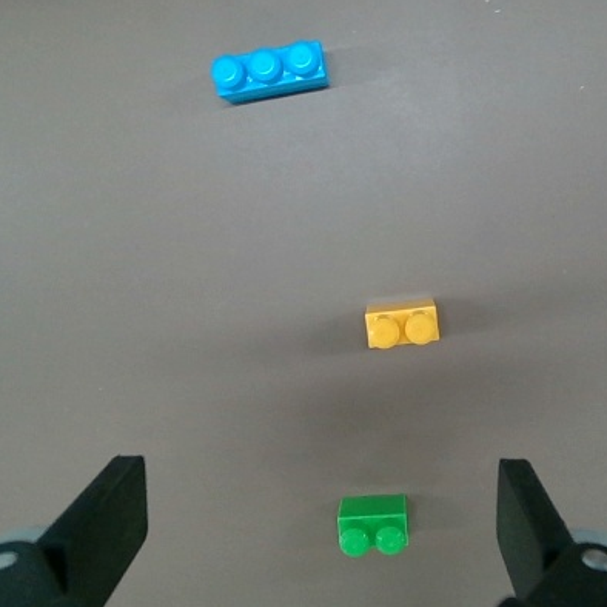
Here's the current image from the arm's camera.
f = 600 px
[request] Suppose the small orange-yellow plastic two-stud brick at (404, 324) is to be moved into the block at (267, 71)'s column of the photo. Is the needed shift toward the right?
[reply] No
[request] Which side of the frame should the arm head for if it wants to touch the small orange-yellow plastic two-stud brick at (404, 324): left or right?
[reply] Right
